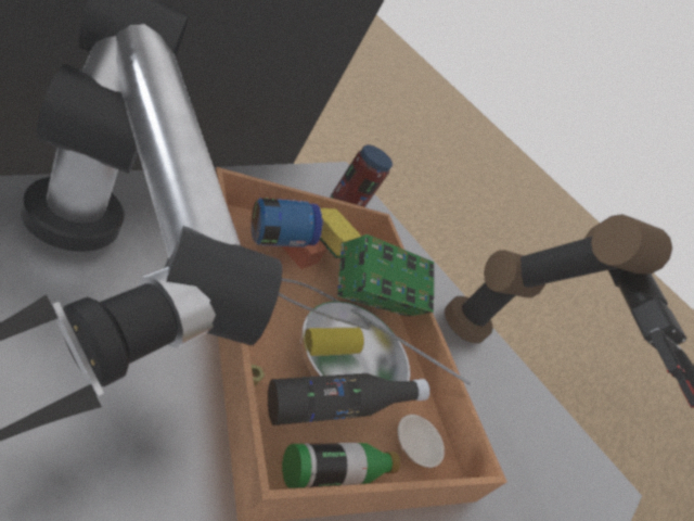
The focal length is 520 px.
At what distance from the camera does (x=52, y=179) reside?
28.97 inches

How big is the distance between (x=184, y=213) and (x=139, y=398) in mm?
261

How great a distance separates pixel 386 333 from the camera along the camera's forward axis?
0.92 m

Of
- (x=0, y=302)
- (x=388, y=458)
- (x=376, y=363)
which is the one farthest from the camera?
(x=376, y=363)

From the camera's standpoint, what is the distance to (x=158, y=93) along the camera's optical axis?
0.64m

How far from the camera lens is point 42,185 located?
78.0 centimetres

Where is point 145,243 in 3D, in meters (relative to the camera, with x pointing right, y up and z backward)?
(-0.328, 0.027, -0.851)

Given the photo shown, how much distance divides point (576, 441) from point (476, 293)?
36.1 centimetres

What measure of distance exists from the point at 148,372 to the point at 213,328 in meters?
0.20

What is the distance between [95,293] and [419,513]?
0.56 meters

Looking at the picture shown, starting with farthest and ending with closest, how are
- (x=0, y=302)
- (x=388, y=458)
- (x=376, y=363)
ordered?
1. (x=376, y=363)
2. (x=388, y=458)
3. (x=0, y=302)

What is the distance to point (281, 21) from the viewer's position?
1114mm

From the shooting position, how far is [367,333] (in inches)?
36.44

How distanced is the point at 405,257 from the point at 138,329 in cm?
53.9

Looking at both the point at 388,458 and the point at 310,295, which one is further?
the point at 310,295

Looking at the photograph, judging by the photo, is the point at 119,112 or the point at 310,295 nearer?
the point at 119,112

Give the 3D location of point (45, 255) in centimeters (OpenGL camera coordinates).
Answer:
(-42.9, 0.7, -74.1)

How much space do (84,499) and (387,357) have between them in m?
0.50

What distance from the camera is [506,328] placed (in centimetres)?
278.6

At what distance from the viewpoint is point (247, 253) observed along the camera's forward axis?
1.878ft

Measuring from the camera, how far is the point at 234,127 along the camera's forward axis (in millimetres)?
1277

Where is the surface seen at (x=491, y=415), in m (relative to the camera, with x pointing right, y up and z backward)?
(0.275, -0.294, -0.992)

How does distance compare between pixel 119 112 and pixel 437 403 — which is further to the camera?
pixel 437 403
